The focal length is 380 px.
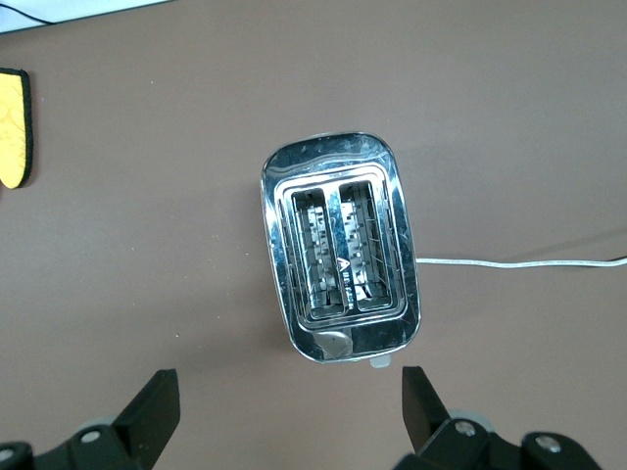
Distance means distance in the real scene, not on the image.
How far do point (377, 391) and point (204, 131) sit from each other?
48.9cm

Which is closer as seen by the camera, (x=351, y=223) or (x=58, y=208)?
(x=351, y=223)

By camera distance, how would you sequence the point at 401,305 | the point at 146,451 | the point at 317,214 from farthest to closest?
the point at 317,214 → the point at 401,305 → the point at 146,451

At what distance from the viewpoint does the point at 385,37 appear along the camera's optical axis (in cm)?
57.7

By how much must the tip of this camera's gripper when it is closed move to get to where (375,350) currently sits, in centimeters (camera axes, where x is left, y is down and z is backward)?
(-7.6, 6.4, -24.8)

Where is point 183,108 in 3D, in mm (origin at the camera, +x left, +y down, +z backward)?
(206, -200, -587)

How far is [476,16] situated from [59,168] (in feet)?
2.265

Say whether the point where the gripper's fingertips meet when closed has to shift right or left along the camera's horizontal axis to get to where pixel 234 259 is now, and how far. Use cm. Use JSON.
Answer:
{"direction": "left", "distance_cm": 11.6}

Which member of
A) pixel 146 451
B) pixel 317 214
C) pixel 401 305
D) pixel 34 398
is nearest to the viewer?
pixel 146 451

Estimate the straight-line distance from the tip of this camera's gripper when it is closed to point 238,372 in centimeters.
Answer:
47.7

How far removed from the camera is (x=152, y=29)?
0.585 metres

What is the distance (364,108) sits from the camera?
58.1cm

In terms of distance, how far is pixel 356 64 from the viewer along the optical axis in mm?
579

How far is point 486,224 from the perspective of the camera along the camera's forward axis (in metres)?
0.583

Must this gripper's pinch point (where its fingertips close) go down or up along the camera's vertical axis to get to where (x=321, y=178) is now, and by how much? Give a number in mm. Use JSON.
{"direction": "up", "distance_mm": 121}

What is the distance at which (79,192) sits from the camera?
23.41 inches

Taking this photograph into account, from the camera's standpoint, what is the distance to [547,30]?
57.0 centimetres

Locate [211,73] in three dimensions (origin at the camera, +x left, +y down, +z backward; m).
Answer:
(0.163, -0.252, -0.585)

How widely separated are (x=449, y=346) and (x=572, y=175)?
1.062ft

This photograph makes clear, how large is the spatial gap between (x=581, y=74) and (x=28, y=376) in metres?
0.989

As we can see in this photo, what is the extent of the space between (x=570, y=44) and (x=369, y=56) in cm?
30.4

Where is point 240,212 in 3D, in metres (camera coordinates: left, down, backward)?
(0.117, -0.037, -0.591)

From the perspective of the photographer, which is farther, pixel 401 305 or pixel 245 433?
pixel 245 433

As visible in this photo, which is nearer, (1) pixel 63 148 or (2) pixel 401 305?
(2) pixel 401 305

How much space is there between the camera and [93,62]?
588 millimetres

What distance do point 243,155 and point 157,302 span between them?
269 millimetres

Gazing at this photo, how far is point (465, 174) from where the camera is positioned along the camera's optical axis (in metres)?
0.581
